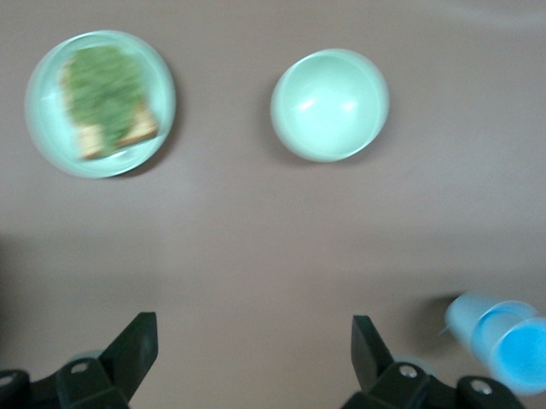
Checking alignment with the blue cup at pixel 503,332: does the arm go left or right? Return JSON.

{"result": "right"}

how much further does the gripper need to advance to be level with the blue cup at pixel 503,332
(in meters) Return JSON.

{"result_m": 0.179}

